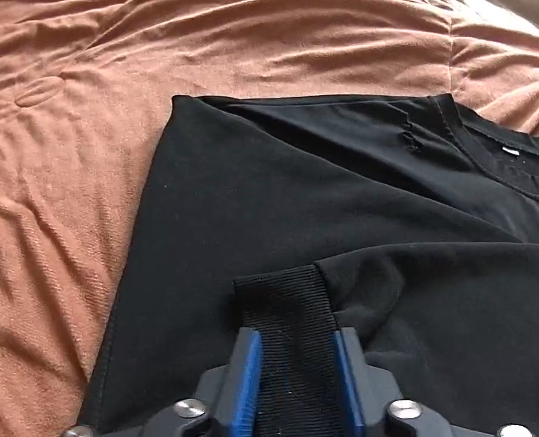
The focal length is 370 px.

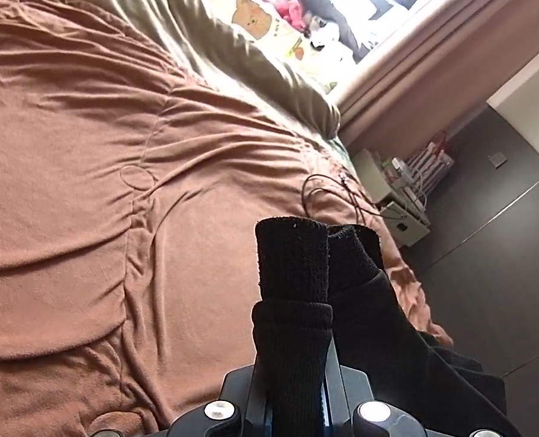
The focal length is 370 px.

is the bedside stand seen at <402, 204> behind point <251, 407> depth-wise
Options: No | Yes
Yes
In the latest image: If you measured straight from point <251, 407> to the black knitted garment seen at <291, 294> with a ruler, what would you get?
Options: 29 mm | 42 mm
29 mm
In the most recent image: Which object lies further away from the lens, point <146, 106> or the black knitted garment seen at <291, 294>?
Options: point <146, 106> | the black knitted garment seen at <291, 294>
point <146, 106>
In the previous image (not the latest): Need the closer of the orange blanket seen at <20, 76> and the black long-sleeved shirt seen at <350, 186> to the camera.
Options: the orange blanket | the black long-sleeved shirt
the black long-sleeved shirt
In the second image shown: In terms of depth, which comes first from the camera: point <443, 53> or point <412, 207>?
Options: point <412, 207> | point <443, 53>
point <443, 53>
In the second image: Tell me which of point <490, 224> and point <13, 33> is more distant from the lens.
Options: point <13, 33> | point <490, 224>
point <490, 224>
